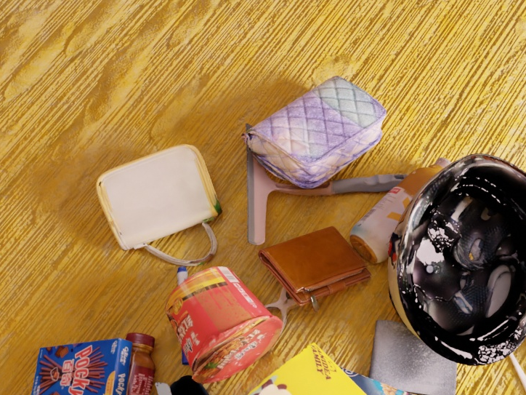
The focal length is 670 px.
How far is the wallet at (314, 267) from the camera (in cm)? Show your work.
Edges: (280, 284), (349, 242)
Actual size ≈ 11.3 cm
Size in the image = √((349 − 280)² + (284 − 242)²) = 81 px
Depth = focal length × actual size / size in the image = 670 × 11.3 / 81 = 93.5 cm
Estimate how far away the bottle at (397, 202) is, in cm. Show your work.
Edges: (441, 157), (371, 263)
Actual size ≈ 18.7 cm
Size in the image = √((441 − 371)² + (263 − 157)²) = 127 px
Depth = focal length × actual size / size in the image = 670 × 18.7 / 127 = 98.7 cm
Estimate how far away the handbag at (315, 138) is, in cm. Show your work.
Edges: (263, 167), (376, 100)
Actual size ≈ 19.8 cm
Size in the image = √((376 − 263)² + (167 − 100)²) = 131 px
Depth = focal length × actual size / size in the image = 670 × 19.8 / 131 = 101.3 cm
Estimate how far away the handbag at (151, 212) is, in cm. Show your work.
Edges: (154, 152), (196, 266)
Actual size ≈ 18.2 cm
Size in the image = √((196 − 154)² + (266 − 152)²) = 121 px
Depth = focal length × actual size / size in the image = 670 × 18.2 / 121 = 100.8 cm
